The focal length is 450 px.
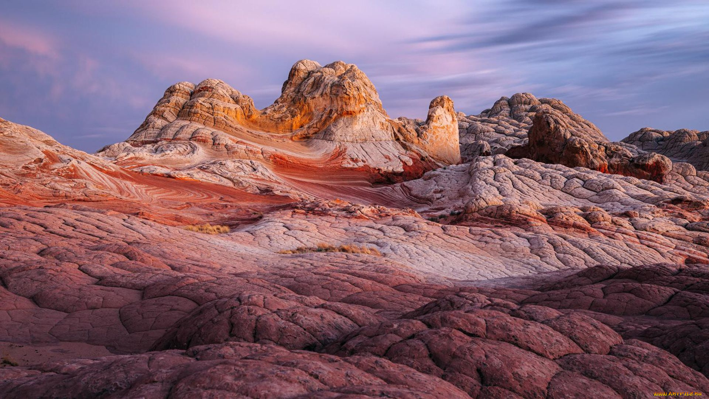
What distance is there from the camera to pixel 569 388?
15.2ft

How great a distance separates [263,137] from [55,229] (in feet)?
109

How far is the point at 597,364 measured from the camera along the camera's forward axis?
507 centimetres

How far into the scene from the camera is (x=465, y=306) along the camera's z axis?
717cm

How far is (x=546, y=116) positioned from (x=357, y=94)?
71.4 ft

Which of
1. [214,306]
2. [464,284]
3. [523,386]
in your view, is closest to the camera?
[523,386]

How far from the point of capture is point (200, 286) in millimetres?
9336

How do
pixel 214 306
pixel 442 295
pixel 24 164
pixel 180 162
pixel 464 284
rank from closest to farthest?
pixel 214 306, pixel 442 295, pixel 464 284, pixel 24 164, pixel 180 162

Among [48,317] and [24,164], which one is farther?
[24,164]

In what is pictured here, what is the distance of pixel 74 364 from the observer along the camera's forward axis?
5.11m

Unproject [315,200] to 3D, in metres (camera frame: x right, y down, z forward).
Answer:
(-2.60, 0.06, 29.77)

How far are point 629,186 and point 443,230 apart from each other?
69.7ft

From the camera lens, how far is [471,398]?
4.42 meters

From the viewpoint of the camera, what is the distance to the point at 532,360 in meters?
5.07

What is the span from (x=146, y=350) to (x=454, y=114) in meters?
56.9

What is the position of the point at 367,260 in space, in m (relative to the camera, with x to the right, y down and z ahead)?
(0.45, 2.13, 15.77)

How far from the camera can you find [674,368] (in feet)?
16.7

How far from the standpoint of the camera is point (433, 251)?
20109mm

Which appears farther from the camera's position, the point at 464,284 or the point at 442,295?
the point at 464,284

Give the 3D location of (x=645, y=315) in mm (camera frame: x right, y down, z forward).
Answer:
(5248, 2096, 8133)

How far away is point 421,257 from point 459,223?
9.77m

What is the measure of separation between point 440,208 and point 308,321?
31.1 m

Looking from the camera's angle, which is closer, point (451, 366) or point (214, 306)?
point (451, 366)
